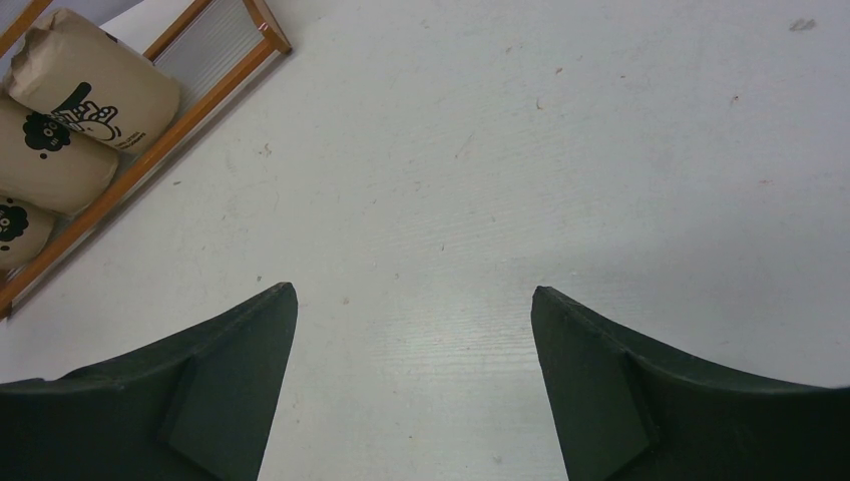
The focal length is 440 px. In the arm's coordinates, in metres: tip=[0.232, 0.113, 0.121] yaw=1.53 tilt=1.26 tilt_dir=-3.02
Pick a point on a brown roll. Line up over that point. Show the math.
Brown roll: pixel (80, 79)
Going straight down, the gripper lands at: (510, 336)
Gap right in the picture ≈ -0.353 m
Gap up in the picture ≈ 0.237 m
Picture right, in the arm's axes = (cos(yaw), sin(yaw)) = (cos(1.53), sin(1.53)) = (0.041, 0.999)
Picture up, in the arm's axes = (-sin(yaw), cos(yaw)) = (-0.999, 0.041)
Move = gap right * picture right + gap up * picture up = -0.353 * (0.041, 0.999) + 0.237 * (-0.999, 0.041) = (-0.251, -0.343) m
Target = tip + move = (0.232, 0.113) + (-0.251, -0.343) = (-0.019, -0.230) m
Length of the move = sqrt((-0.251)^2 + (-0.343)^2) = 0.425 m
Lined up before the move (within 0.02 m)? 0.425 >= 0.02, so no
